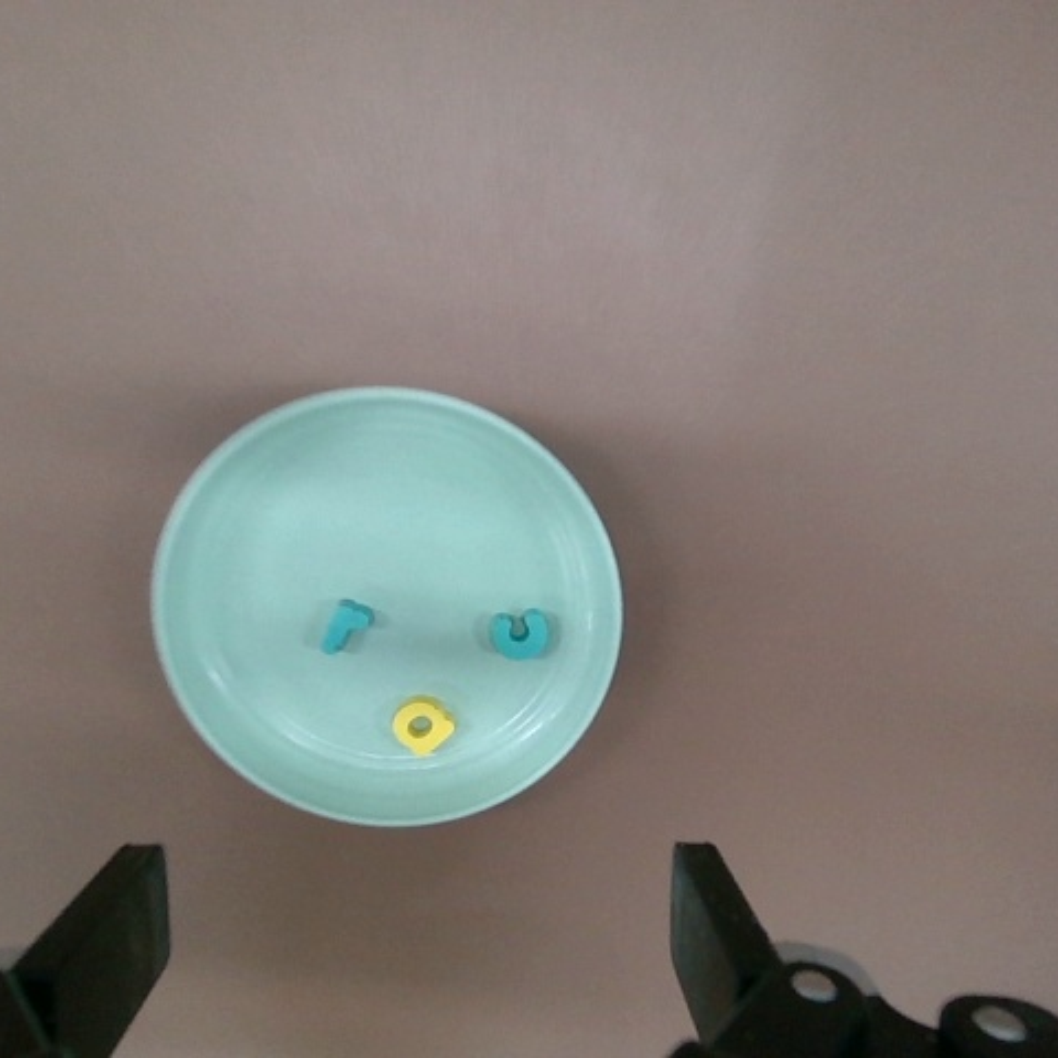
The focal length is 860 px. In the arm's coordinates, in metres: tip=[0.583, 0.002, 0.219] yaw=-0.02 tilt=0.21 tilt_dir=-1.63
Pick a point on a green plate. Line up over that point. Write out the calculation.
Green plate: pixel (408, 505)
Going straight down, the gripper lands at: (456, 534)
Error right in the image ~ -0.020 m
Error up in the image ~ 0.013 m
Image right, in the arm's axes = (cos(yaw), sin(yaw)) = (cos(-0.02), sin(-0.02)) = (1.000, -0.020)
Image up, in the arm's axes = (-sin(yaw), cos(yaw)) = (0.020, 1.000)
Move = error right * image right + error up * image up = -0.020 * (1.000, -0.020) + 0.013 * (0.020, 1.000) = (-0.020, 0.013) m
Goal = tip + move = (0.583, 0.002) + (-0.020, 0.013) = (0.563, 0.015) m
Distance to move = sqrt((-0.020)**2 + 0.013**2) = 0.024 m
Lined up before moving (within 0.02 m)? 0.024 >= 0.02, so no
